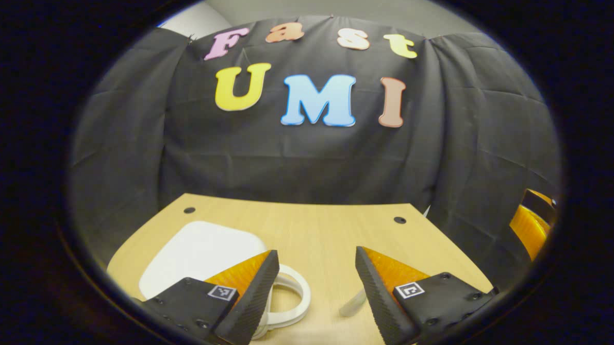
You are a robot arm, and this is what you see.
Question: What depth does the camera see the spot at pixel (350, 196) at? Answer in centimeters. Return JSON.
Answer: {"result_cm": 108.9}

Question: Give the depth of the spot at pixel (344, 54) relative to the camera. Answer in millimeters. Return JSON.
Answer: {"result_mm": 740}

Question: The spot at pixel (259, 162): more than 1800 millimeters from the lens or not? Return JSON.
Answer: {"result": false}

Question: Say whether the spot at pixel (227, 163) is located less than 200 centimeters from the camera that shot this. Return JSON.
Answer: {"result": true}

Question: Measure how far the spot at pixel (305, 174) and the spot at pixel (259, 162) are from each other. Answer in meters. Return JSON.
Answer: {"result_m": 0.304}

